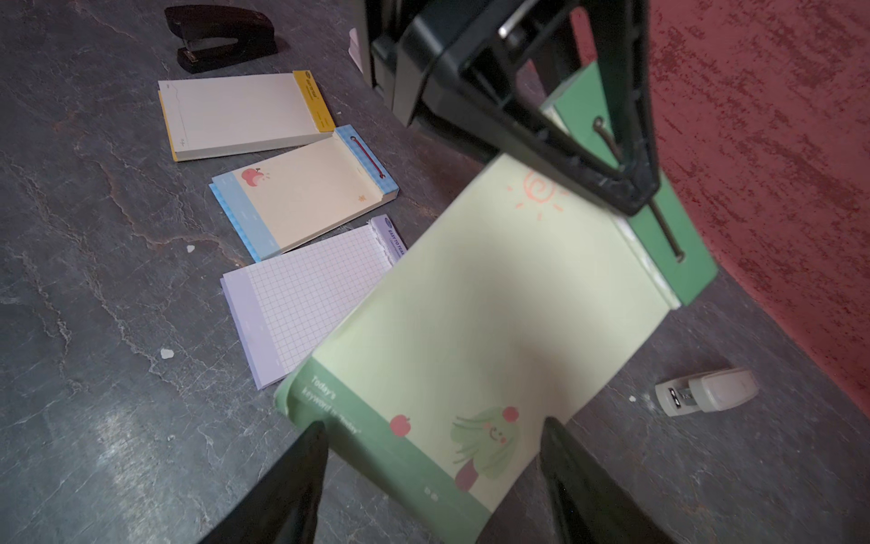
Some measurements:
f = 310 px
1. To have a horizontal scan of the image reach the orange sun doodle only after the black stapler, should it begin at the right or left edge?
left
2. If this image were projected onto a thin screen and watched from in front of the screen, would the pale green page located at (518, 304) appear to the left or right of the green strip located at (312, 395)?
right
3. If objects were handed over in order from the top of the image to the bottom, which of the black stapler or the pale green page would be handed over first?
the black stapler
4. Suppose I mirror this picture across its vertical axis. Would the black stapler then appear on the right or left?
right
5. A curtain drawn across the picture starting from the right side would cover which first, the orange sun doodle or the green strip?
the orange sun doodle
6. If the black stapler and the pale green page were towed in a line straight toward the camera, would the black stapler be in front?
no
